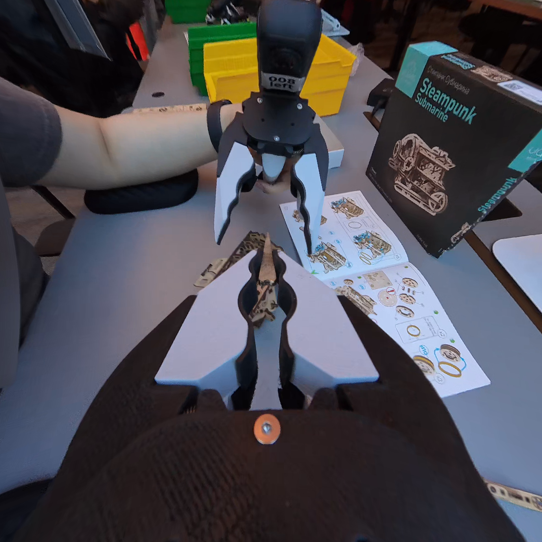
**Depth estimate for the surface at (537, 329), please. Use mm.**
254 mm

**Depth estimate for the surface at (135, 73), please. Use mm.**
965 mm

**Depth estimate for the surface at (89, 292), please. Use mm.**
295 mm

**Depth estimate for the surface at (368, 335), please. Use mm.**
77 mm

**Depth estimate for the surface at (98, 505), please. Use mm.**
40 mm

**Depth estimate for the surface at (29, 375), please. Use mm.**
242 mm

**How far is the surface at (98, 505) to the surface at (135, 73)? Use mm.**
1387 mm

